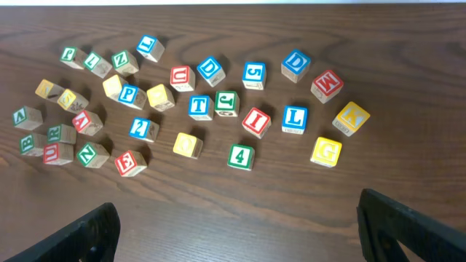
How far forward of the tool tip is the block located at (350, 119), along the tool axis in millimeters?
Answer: About 209 millimeters
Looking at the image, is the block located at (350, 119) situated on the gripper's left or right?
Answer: Right
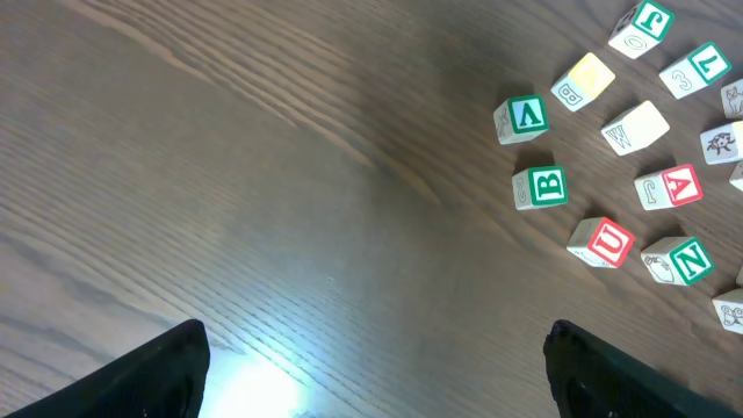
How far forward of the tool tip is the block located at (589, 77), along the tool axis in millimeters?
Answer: About 254 millimeters
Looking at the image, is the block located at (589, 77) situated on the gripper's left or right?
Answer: Right
